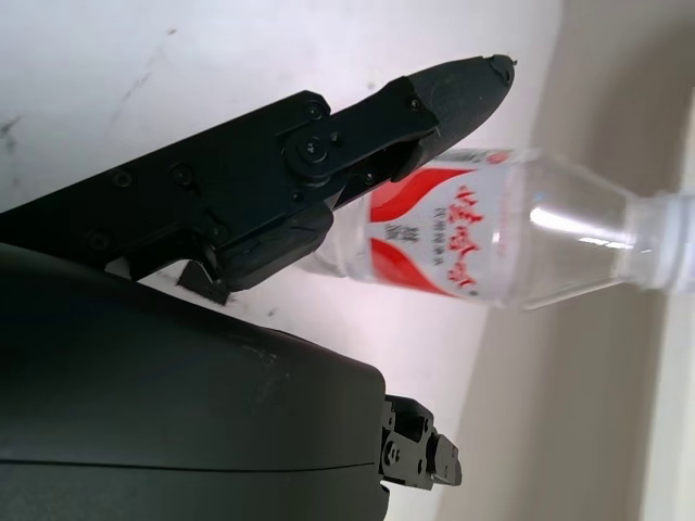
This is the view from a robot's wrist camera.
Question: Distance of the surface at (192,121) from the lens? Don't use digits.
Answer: Seventeen centimetres

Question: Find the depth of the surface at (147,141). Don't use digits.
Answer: Fifteen centimetres

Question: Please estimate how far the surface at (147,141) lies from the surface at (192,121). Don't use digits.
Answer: Two centimetres

